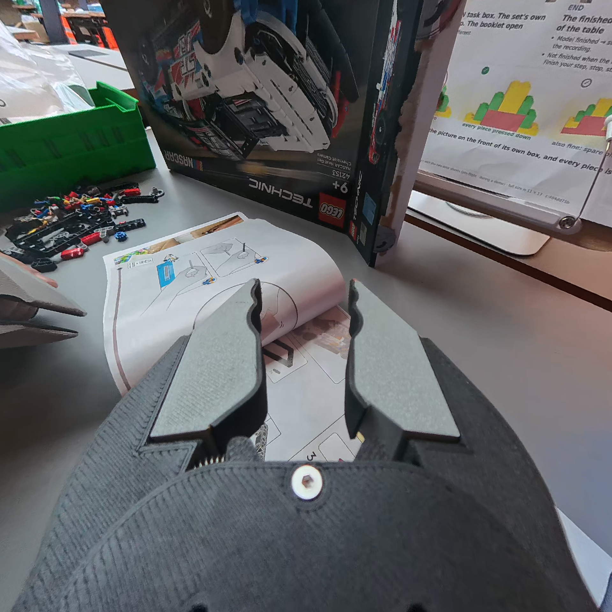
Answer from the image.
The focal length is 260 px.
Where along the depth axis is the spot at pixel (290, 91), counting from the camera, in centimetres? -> About 27.5 cm
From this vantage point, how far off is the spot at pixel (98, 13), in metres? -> About 3.233 m
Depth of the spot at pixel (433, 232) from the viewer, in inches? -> About 14.3 in
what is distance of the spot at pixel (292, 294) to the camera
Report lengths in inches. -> About 8.8 in
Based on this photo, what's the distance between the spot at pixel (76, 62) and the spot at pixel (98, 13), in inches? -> About 164.0 in
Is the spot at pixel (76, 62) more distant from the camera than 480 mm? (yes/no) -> Yes
